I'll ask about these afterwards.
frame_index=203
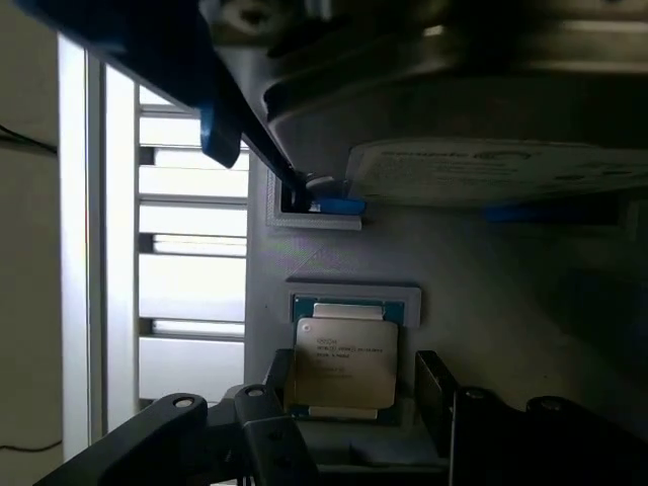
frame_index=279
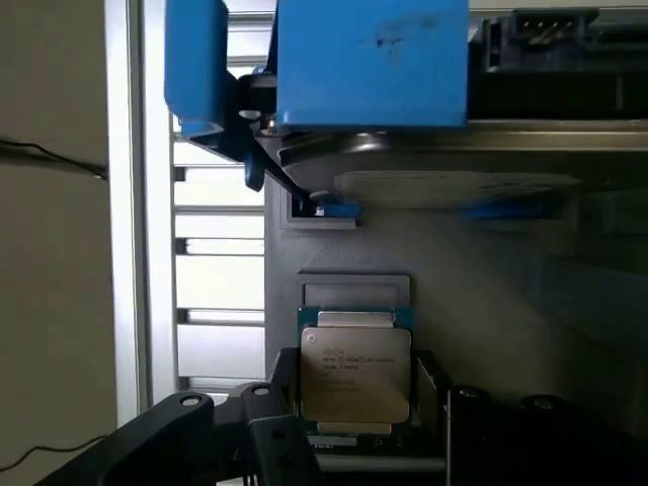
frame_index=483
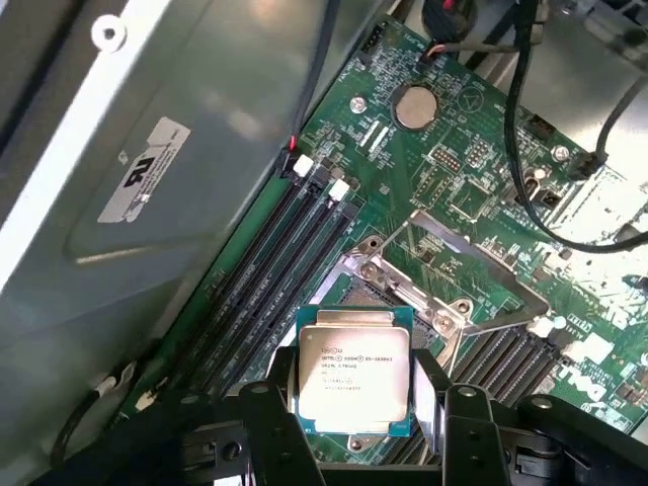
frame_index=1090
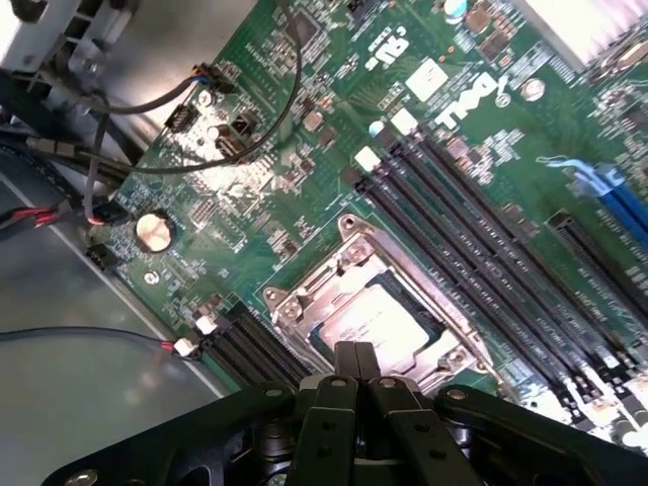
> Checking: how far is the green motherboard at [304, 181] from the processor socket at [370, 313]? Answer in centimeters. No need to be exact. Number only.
7
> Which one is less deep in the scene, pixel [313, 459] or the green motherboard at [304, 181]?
pixel [313, 459]
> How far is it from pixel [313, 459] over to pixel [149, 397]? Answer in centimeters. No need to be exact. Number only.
15
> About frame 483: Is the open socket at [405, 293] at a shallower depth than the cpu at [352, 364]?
no
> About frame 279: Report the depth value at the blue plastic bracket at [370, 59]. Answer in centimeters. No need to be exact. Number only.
5
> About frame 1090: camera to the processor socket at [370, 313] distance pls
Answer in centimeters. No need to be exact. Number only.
19
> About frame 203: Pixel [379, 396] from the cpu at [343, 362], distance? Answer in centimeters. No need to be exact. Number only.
2
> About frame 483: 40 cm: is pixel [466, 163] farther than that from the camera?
no
